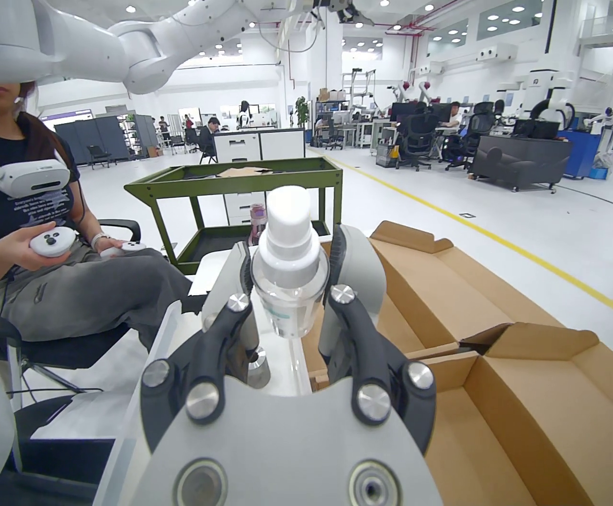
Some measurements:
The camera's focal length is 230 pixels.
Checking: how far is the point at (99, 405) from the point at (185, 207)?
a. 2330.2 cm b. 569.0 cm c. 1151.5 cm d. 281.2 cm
d
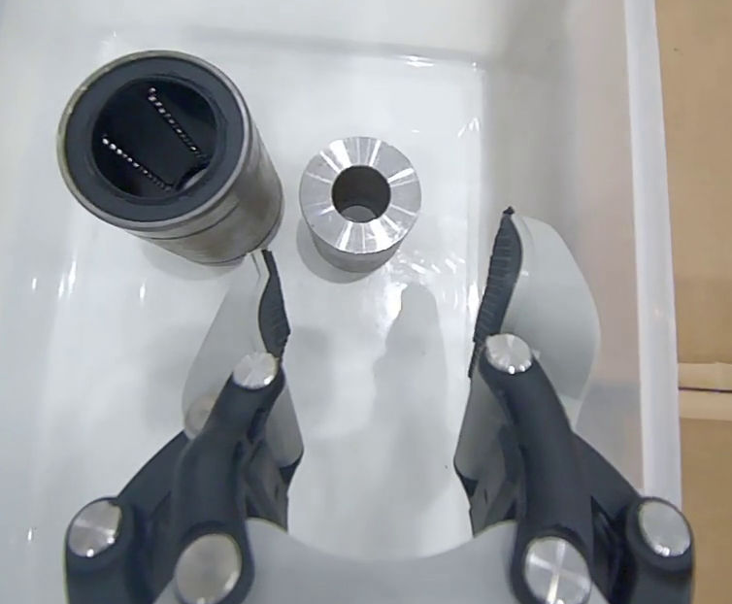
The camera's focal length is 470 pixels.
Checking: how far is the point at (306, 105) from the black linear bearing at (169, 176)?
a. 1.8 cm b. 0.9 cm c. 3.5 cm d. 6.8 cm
d
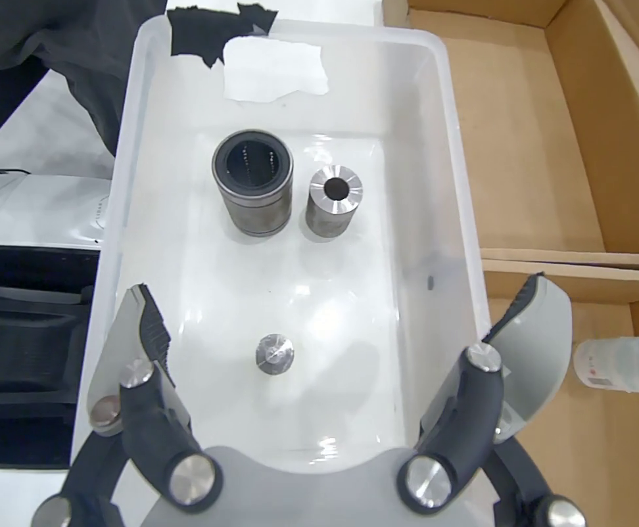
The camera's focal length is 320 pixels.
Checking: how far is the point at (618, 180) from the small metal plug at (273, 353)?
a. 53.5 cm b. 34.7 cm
b
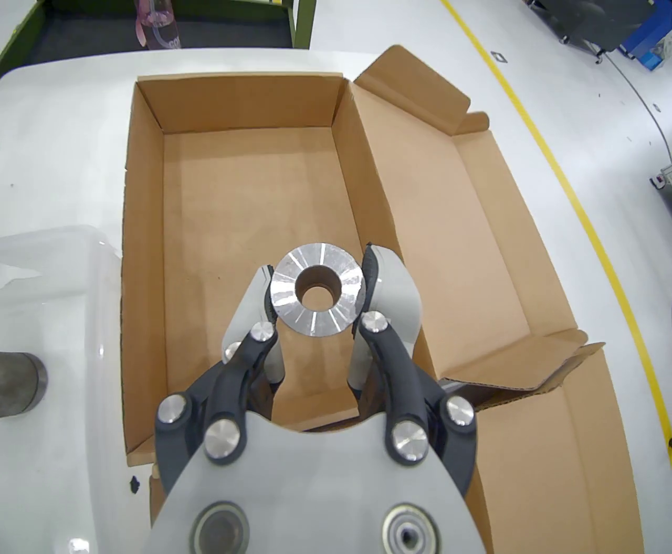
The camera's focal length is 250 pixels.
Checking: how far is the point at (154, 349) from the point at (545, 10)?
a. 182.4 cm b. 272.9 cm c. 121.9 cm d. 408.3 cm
d
